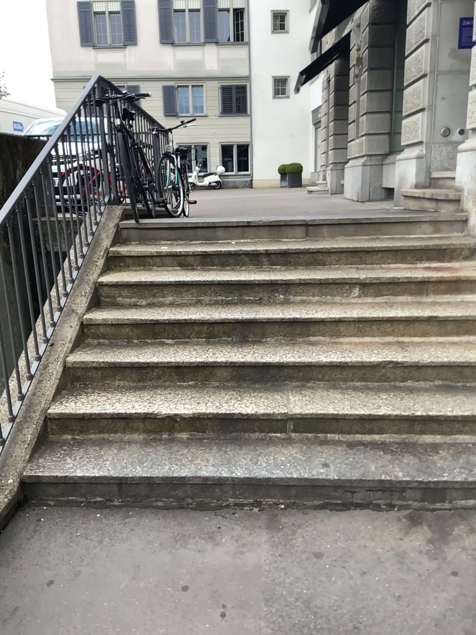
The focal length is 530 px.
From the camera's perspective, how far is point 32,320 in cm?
305

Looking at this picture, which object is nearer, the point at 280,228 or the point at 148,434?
the point at 148,434

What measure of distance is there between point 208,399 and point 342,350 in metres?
0.85

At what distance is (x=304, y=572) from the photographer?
2104 millimetres

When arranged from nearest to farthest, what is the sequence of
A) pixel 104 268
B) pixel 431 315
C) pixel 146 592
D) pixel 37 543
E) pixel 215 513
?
1. pixel 146 592
2. pixel 37 543
3. pixel 215 513
4. pixel 431 315
5. pixel 104 268

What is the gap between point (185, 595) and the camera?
79.3 inches

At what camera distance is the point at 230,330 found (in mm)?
3373

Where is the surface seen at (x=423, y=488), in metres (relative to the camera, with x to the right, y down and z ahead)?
(0.88, 0.84, 2.47)

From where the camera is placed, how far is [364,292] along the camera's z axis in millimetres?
3553

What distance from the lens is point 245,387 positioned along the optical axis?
2994 millimetres

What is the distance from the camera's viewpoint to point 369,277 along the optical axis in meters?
3.68

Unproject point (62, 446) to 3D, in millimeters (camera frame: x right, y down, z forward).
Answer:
(-911, 708, 2740)

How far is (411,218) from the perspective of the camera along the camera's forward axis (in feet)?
13.3

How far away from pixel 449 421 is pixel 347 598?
1.18 meters

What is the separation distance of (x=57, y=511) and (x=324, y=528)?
4.16 feet

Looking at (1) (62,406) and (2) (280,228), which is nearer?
(1) (62,406)

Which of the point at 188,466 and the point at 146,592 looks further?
the point at 188,466

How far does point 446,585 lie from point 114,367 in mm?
2040

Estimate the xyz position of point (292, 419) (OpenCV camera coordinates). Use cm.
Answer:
(30, 58, 282)

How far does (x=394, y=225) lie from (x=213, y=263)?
1.40m

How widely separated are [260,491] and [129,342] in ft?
4.16

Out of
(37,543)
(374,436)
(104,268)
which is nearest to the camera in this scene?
(37,543)

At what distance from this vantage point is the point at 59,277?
11.4ft
